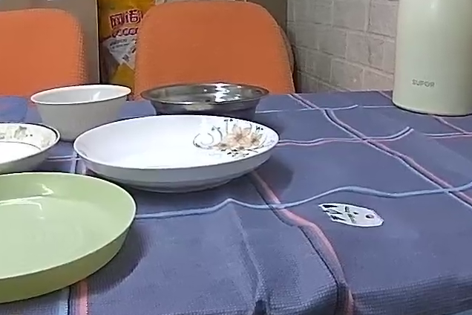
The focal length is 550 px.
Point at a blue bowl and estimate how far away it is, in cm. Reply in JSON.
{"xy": [1, 106], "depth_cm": 60.4}
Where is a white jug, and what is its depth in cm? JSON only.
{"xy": [442, 13], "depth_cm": 67.9}
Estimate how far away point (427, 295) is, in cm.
29.5
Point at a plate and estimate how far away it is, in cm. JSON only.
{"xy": [26, 234], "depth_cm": 35.7}
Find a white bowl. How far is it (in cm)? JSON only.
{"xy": [166, 150], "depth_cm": 53.3}
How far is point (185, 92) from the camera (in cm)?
67.8
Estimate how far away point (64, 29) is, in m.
1.16
